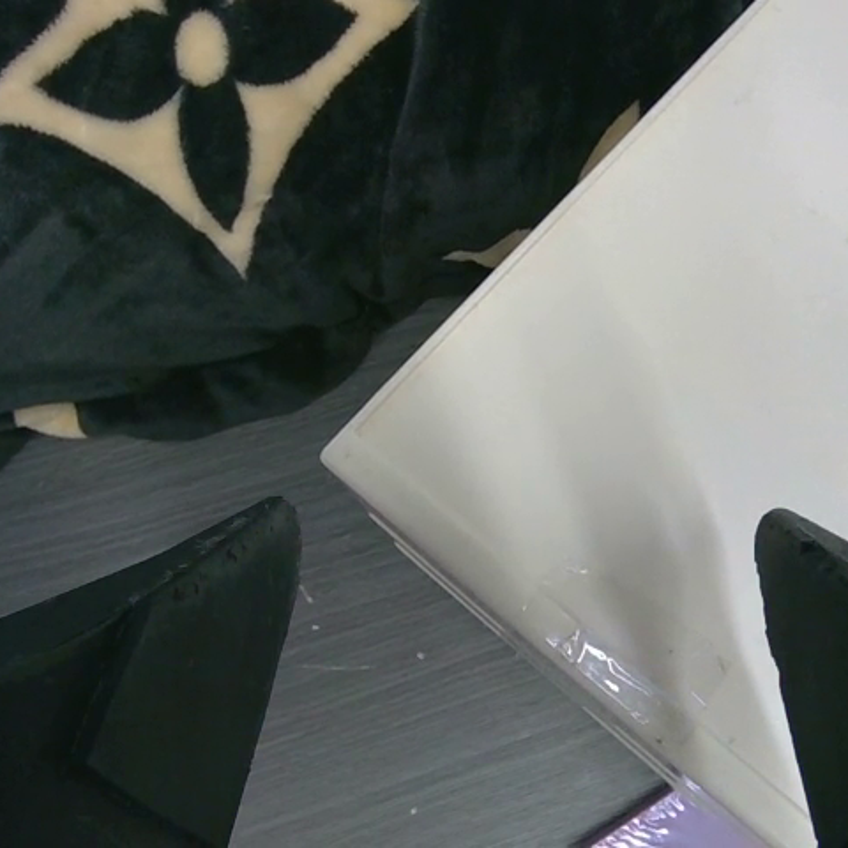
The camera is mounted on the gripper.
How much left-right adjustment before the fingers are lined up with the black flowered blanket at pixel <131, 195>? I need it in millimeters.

left by 147 mm

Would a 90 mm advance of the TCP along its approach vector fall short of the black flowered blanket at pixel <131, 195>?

yes

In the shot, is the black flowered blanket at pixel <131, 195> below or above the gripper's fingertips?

above

